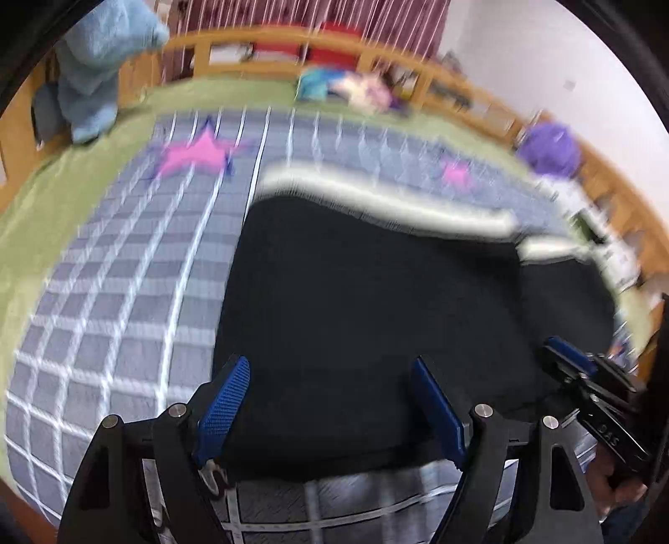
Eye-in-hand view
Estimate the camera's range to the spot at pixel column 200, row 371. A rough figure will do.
Roughly 5in from the viewpoint.
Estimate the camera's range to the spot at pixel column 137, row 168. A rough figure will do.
Roughly 10in from the viewpoint.
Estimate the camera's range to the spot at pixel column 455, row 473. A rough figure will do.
Roughly 5in from the viewpoint.
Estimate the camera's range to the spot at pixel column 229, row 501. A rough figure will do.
Roughly 4in from the viewpoint.
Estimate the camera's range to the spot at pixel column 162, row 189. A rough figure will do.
Roughly 9in from the viewpoint.
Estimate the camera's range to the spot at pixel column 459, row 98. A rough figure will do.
Roughly 60in from the viewpoint.
